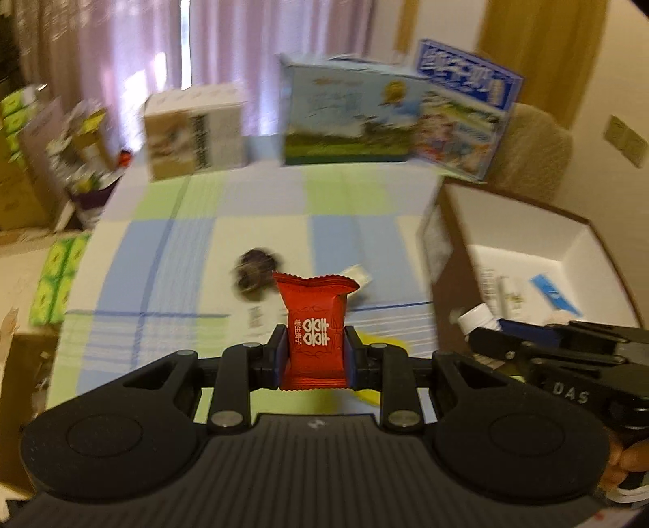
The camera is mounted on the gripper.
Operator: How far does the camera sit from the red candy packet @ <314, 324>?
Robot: About 142 millimetres.
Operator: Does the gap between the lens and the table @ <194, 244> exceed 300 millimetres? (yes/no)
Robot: Yes.
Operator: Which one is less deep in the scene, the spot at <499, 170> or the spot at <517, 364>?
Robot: Looks like the spot at <517, 364>.
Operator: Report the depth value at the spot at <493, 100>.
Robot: Roughly 495 millimetres.
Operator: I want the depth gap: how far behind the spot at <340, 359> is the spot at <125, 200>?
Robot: I'd say 325 millimetres.
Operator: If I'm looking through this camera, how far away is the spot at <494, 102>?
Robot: Roughly 497 millimetres from the viewpoint.
